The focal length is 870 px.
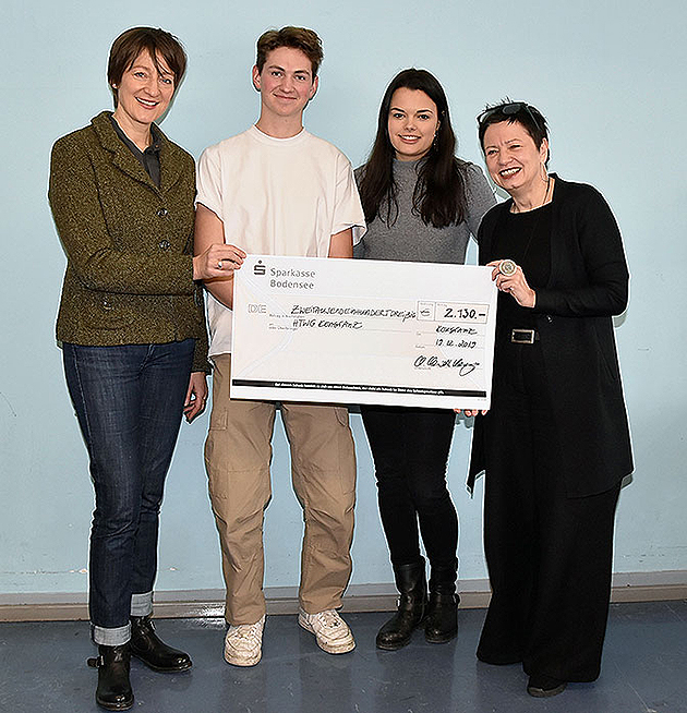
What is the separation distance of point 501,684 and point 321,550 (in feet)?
2.14

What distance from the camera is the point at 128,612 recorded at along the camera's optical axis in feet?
7.88

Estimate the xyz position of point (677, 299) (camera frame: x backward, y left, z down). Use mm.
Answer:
(-3078, -1181, -202)

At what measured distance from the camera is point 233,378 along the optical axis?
240 centimetres

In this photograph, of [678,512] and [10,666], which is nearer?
[10,666]

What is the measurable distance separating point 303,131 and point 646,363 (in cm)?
149

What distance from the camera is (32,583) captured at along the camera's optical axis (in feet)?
9.68

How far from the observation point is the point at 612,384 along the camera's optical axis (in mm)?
2381

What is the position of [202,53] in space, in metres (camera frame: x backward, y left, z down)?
(-2.82, 0.46, -0.98)

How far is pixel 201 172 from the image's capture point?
8.04ft

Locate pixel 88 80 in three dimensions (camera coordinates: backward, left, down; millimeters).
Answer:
(-2787, 815, -885)

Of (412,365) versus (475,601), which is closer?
(412,365)

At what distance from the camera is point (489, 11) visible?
290 cm

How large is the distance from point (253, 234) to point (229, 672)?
50.3 inches

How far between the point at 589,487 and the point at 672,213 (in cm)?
121

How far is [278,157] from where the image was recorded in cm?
246

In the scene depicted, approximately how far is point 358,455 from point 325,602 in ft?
1.74

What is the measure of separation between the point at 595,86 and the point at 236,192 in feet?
4.46

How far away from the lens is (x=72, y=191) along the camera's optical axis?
85.9 inches

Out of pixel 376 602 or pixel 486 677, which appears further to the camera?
pixel 376 602

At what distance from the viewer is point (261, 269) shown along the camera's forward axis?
2359 millimetres
